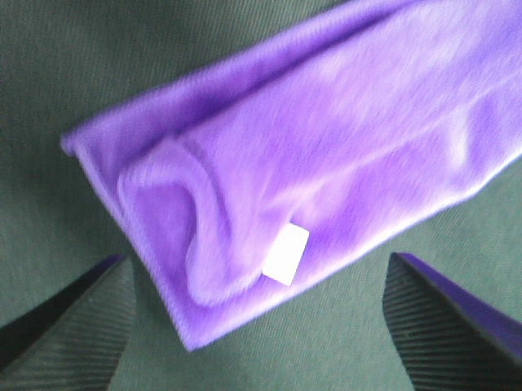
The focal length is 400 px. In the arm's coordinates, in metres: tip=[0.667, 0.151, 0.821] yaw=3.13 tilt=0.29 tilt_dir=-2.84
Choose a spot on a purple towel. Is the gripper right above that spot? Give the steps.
Purple towel: pixel (370, 117)
Going straight down, the gripper lands at: (208, 192)
Gap right in the picture ≈ 0.094 m
Gap up in the picture ≈ 0.036 m
Picture right, in the arm's axes = (cos(yaw), sin(yaw)) = (cos(3.13), sin(3.13)) = (-1.000, 0.012)
Picture up, in the arm's axes = (-sin(yaw), cos(yaw)) = (-0.012, -1.000)
Move = gap right × picture right + gap up × picture up = 0.094 × (-1.000, 0.012) + 0.036 × (-0.012, -1.000) = (-0.094, -0.035) m
Target = tip + move = (0.667, 0.151) + (-0.094, -0.035) = (0.573, 0.116) m
Distance to move = √((-0.094)² + (-0.035)²) = 0.100 m
Lined up (within 0.02 m)? 0.100 ≥ 0.02, so no
